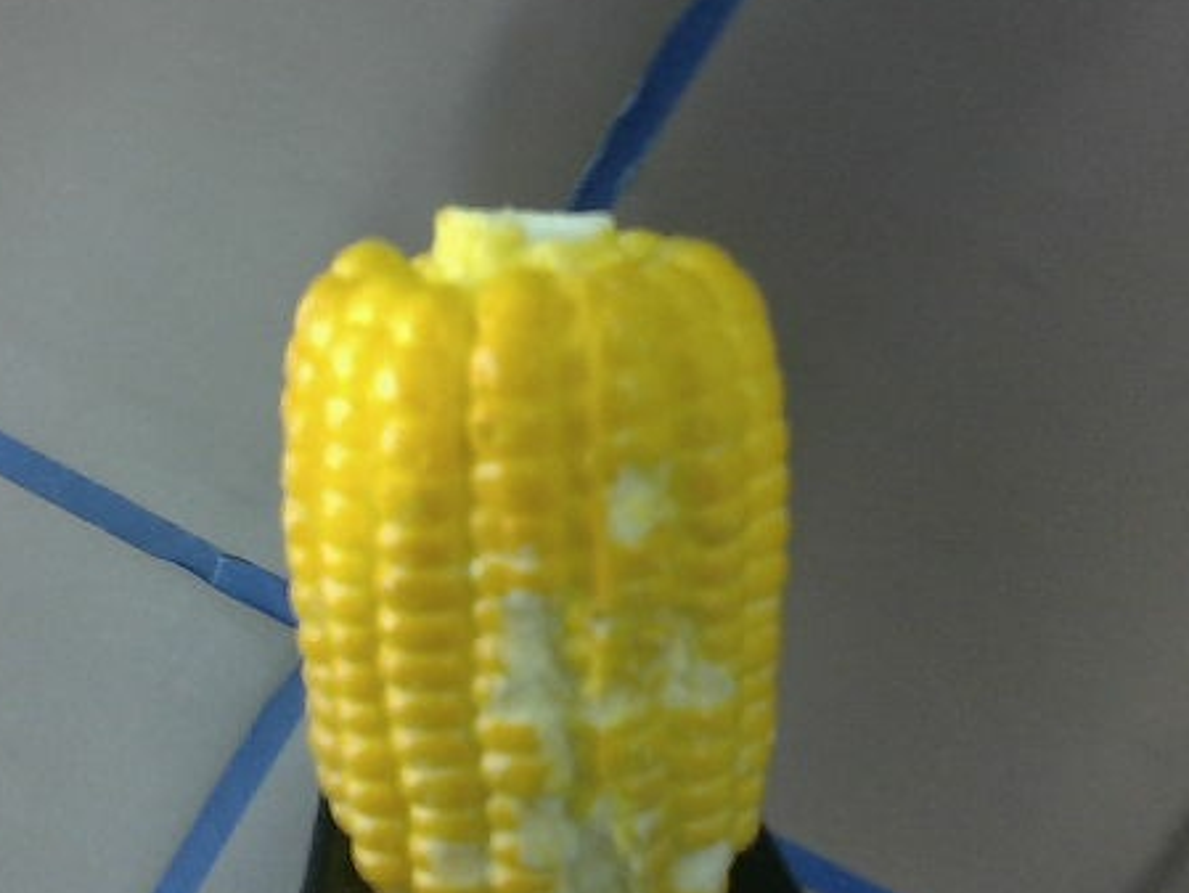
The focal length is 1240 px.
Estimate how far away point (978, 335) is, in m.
0.259
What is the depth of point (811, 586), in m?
0.276
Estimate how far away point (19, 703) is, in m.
0.288
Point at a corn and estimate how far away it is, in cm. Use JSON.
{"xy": [536, 420], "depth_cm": 11.7}
